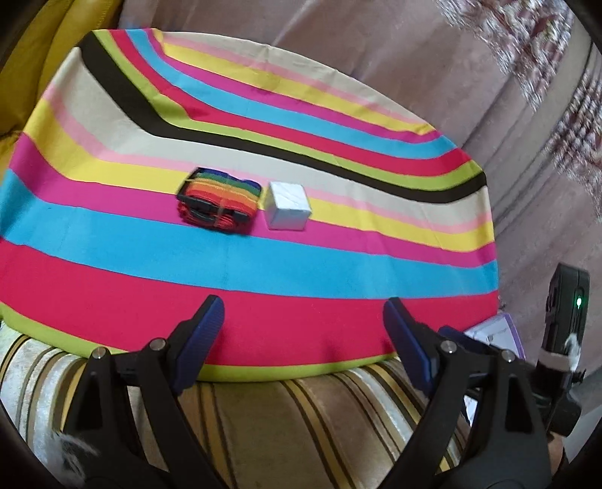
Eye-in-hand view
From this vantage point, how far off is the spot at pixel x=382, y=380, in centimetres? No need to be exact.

The spot at pixel x=382, y=380 sits about 16cm away.

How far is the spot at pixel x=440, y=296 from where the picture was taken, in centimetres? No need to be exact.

Its depth is about 30cm.

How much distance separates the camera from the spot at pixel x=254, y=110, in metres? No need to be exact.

I'd say 0.44m.

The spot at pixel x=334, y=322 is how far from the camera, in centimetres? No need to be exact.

That's 21cm.

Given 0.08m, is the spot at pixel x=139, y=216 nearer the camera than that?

no

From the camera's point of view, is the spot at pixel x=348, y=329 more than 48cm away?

no

